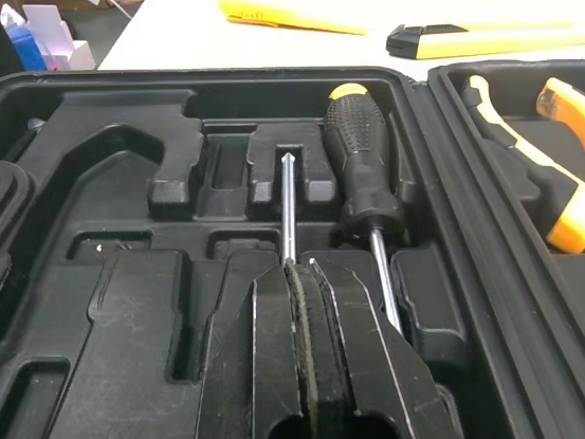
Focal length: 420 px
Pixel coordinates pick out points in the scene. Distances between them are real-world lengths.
Between point (369,297) and point (369,120), the distance is 9.9 centimetres.
The range from the camera to point (145,187) is 16.0 centimetres.
Judging by eye, point (361,144) is 15.4 centimetres from the camera.
Seen from the camera, point (420,146) lies at a depth of 15.2 centimetres.
Point (85,180) is at a depth of 16.1 centimetres.
From where the picture was taken, point (369,297) is about 8.2 centimetres away.
Judging by eye, point (492,300) is 10.4 centimetres from the camera.
